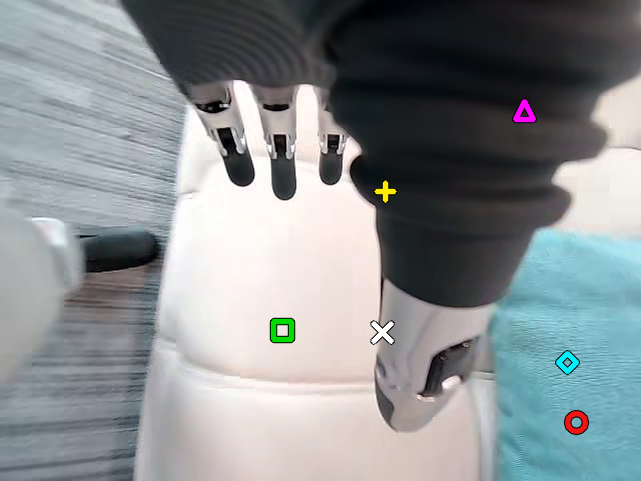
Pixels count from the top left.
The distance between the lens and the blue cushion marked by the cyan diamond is 255 millimetres.
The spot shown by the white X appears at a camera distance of 98 millimetres.
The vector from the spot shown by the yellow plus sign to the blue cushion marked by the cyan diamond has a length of 286 millimetres.
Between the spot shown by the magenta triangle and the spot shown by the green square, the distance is 196 millimetres.
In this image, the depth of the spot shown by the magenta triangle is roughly 52 millimetres.
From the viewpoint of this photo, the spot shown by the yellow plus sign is 70 millimetres away.
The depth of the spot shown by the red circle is 246 millimetres.
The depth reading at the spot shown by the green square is 217 millimetres.
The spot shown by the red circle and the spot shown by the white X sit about 264 millimetres from each other.
